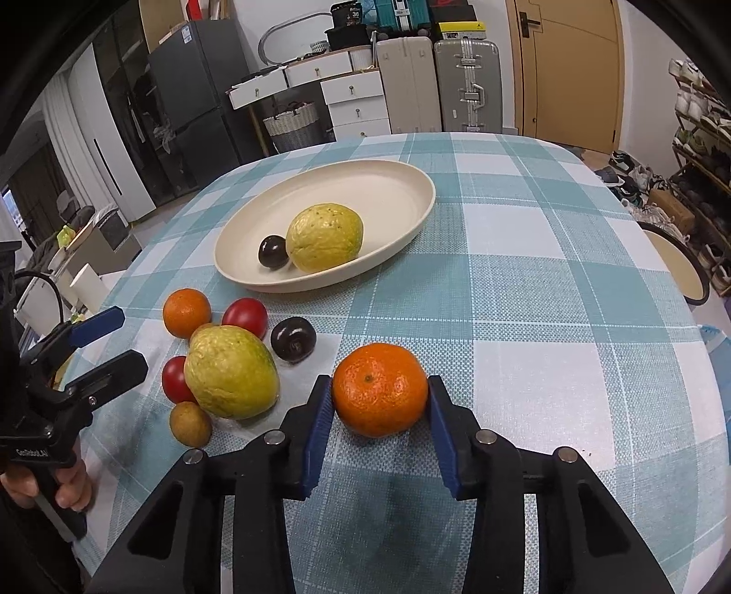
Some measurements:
[request] I want to know how far point 415,201 is from the dark plum at 273,250.
(1) 75 millimetres (2) 209 millimetres (3) 125 millimetres (4) 45 millimetres
[reply] (3)
[request] Distance from the yellow guava at 325,238 to point 530,438?
(1) 153 millimetres (2) 96 millimetres (3) 60 millimetres (4) 38 millimetres
[reply] (1)
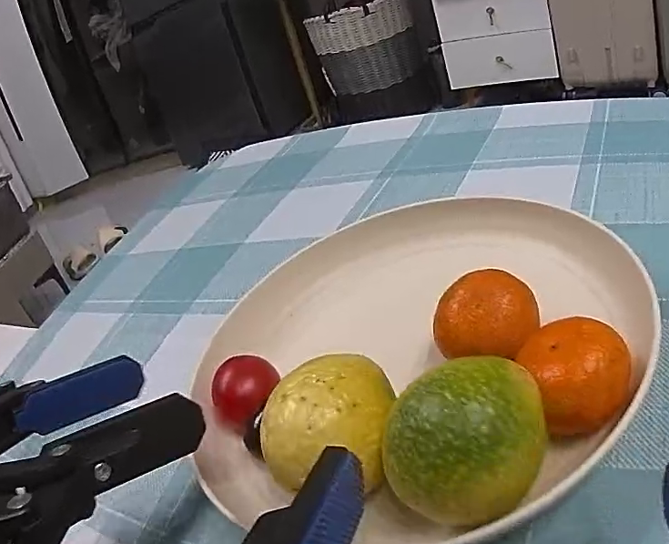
[request] I want to know how far the green fruit at 465,454 is from the cream plate at 397,258.
(1) 323 millimetres (2) 166 millimetres
[reply] (2)
[request] Distance from the red tomato at 244,385 to point 509,50?
(1) 997 millimetres (2) 634 millimetres (3) 1567 millimetres (4) 2464 millimetres
[reply] (3)
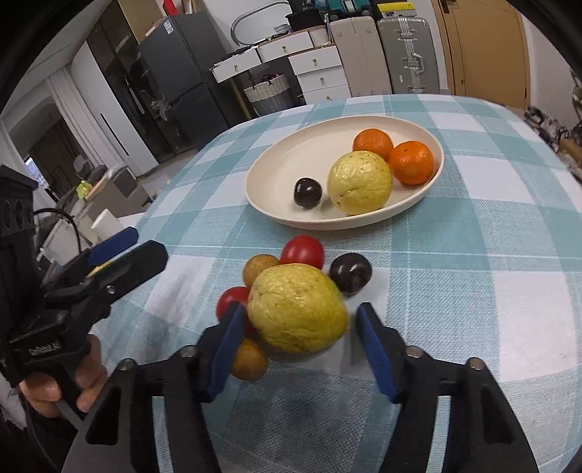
[request] I want to know how far the dark plum at 308,192 is from the big yellow guava at 297,308.
(1) 18 millimetres (2) 33 millimetres (3) 116 millimetres (4) 62 millimetres
[reply] (3)
[request] Distance from point 166,174 to the cream oval plate at 286,159?
(1) 2600 millimetres (2) 1307 millimetres
[reply] (1)
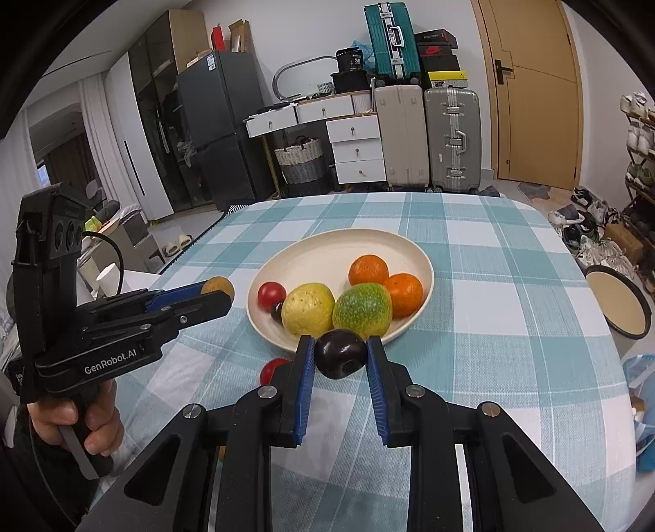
[request] I want to know how far the plum at 341,354 is from the plate at 328,254.
(1) 95 millimetres (2) 147 millimetres (3) 229 millimetres (4) 355 millimetres
[reply] (3)
[request] Distance from point 141,283 to point 211,209?
(1) 2028 millimetres (2) 1164 millimetres (3) 3535 millimetres
[reply] (1)
